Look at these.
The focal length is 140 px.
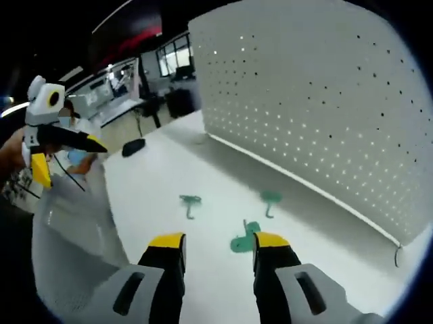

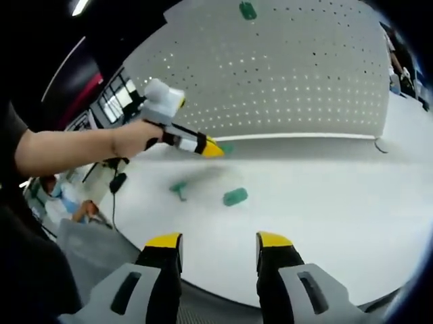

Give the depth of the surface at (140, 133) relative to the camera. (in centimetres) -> 21.6 centimetres.
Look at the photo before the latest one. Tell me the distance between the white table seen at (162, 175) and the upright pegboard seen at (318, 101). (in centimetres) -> 36.3 centimetres.
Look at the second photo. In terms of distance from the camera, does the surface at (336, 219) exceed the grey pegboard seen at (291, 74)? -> No.
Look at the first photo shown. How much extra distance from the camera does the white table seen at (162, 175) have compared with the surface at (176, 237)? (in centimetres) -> 24.8 centimetres.
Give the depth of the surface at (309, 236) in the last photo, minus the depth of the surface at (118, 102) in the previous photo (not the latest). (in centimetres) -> -312.7 centimetres.
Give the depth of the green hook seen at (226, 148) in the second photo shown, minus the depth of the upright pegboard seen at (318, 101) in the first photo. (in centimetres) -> 14.8 centimetres.
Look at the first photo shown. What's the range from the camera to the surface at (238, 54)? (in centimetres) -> 21.4 centimetres.
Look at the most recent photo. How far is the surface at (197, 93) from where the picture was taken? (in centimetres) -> 32.9 centimetres.
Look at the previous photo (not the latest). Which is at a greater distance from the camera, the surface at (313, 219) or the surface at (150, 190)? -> The surface at (150, 190).
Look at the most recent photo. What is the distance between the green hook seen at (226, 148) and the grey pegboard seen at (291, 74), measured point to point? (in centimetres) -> 21.9 centimetres.
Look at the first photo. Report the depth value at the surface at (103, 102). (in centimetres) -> 311.3 centimetres.
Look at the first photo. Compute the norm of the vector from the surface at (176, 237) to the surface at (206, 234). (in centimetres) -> 14.4 centimetres.
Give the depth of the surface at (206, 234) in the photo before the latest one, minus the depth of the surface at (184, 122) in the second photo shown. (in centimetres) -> -20.1 centimetres.
